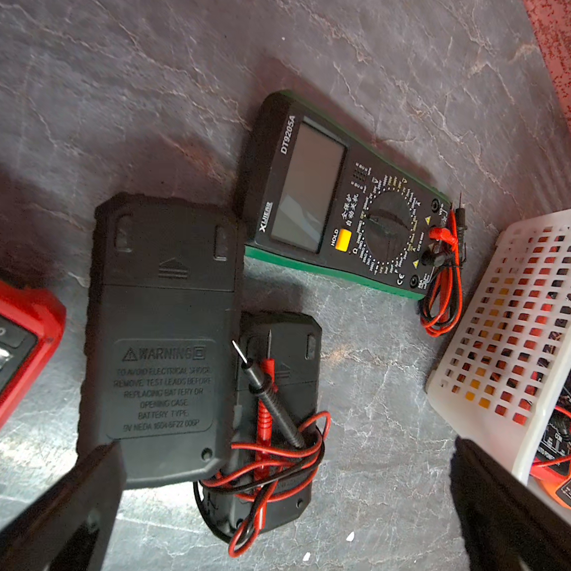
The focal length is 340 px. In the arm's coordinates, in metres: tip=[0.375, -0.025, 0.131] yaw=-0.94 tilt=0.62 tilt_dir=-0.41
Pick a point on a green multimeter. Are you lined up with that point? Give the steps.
Green multimeter: at (349, 203)
Where the gripper would land if it went straight down: (207, 364)
Error right in the picture: about 0.101 m
Error up in the picture: about 0.066 m
Picture right, in the arm's axes = (cos(yaw), sin(yaw)) = (cos(-0.94), sin(-0.94)) = (0.590, -0.808)
Picture up, in the arm's axes = (-sin(yaw), cos(yaw)) = (0.808, 0.590)
Move = error right * picture right + error up * picture up = 0.101 * (0.590, -0.808) + 0.066 * (0.808, 0.590) = (0.113, -0.043) m
Goal = tip + move = (0.375, -0.025) + (0.113, -0.043) = (0.488, -0.068) m
Distance to move = sqrt(0.113^2 + (-0.043)^2) = 0.121 m
Lined up (within 0.02 m)? 0.121 >= 0.02, so no
